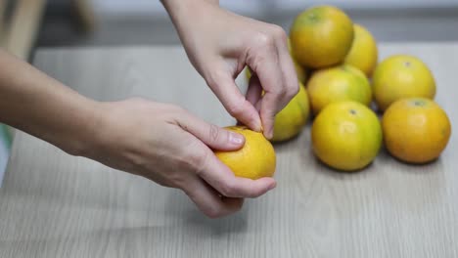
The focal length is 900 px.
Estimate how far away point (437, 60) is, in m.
1.07
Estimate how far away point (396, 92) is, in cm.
96.4
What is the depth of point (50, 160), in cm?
96.3
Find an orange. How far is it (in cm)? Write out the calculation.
Pixel: (346, 136)
Edge pixels: (311, 134), (381, 137)
Size in the image = sqrt((381 - 311)**2 + (137 - 134)**2) = 70 px
Real size ~ 7.0 cm
Distance = focal length * real size / size in the image = 900 * 7.0 / 70 = 90.0 cm
